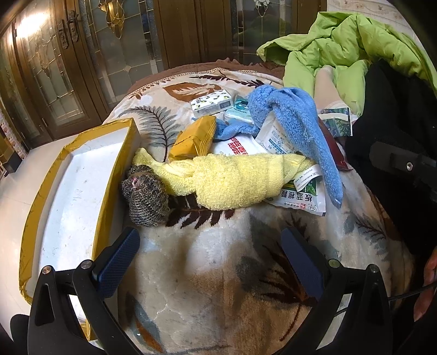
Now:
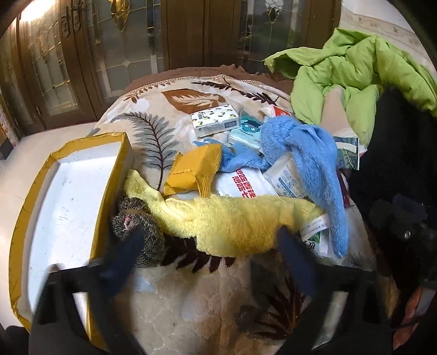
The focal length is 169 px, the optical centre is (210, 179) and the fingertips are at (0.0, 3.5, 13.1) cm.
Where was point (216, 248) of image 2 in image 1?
[214, 198]
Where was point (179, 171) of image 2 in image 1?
[179, 141]
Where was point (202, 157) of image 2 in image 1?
[198, 125]
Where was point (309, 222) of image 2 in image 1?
[301, 173]
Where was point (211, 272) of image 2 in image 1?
[212, 225]
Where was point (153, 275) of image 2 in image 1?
[158, 236]
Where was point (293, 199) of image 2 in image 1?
[283, 154]
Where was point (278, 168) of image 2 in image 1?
[267, 130]
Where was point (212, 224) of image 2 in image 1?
[208, 174]
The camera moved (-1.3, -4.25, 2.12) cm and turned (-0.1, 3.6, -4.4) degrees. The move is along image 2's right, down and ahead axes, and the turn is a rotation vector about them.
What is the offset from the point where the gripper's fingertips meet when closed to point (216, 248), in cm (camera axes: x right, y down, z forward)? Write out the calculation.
Same point in image 1: (214, 198)
Lens distortion: too large to triangulate
Depth by eye ≈ 13.7 cm
Right of the camera ≈ 0.5 cm
Down from the camera ≈ 6.0 cm
From the fingertips = (right, down, depth) − fingertips = (0.5, 6.0, 13.7) − (0.0, 3.5, 13.1) = (0.5, 2.5, 0.6) cm
Would the fingertips close on that exact spot? no
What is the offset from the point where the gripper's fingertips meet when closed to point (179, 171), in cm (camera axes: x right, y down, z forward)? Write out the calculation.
Same point in image 1: (179, 141)
Lens distortion: small
Corrected for the turn = (179, 141) rotated by (0.1, -3.6, 4.4) degrees = (171, 137)
Parallax in y = 137 − 171 = -34 px
Pixels from centre = 137 − 179 = -42 px
Depth = (focal length × move down − pixels from centre × move ahead) ÷ parallax = (169 × (-4.25) − (-42) × 2.12) ÷ (-34) = (-718.25 − (-89.04)) ÷ (-34) = -629.21 ÷ (-34) = 18.5 cm
Right of the camera = (x − centre x) × depth ÷ focal length = (179 − 210) × 18.5 ÷ 169 = -3.4 cm
Down from the camera = (y − centre y) × depth ÷ focal length = (171 − 179) × 18.5 ÷ 169 = -0.9 cm
From the fingertips = (right, down, depth) − fingertips = (-3.4, -0.9, 18.5) − (0.0, 3.5, 13.1) = (-3.4, -4.4, 5.4) cm
Would the fingertips close on that exact spot? no
